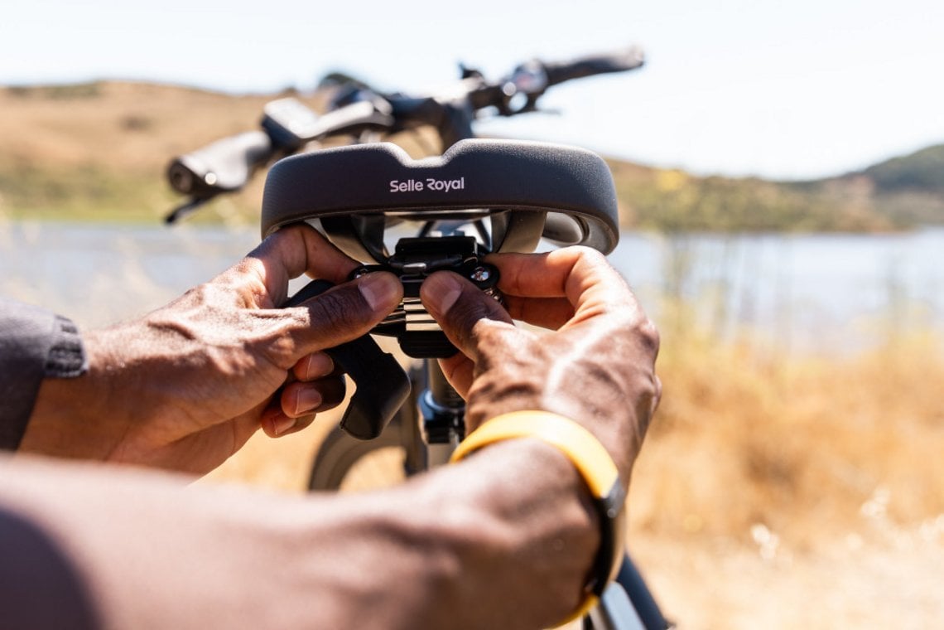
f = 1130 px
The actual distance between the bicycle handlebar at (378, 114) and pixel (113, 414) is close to 52.3 cm.
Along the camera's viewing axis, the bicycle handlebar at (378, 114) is 127.0 cm out.
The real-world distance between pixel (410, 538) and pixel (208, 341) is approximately 36.5 cm.
